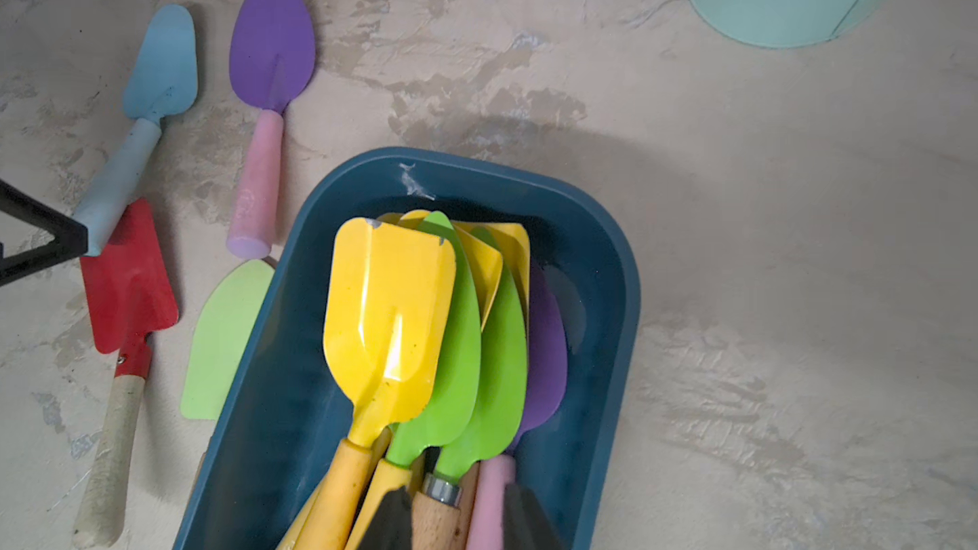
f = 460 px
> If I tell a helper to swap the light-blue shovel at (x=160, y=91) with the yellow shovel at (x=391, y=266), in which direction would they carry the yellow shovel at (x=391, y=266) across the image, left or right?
left
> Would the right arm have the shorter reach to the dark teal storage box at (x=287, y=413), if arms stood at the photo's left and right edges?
no
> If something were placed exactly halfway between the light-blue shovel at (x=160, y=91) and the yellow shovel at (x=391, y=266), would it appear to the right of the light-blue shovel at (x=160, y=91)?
yes
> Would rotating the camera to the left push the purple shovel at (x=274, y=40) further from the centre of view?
no
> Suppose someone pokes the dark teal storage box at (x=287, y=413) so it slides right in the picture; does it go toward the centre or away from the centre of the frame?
toward the centre
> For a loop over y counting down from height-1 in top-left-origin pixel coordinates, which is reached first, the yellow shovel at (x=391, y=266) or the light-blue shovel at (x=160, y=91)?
the yellow shovel
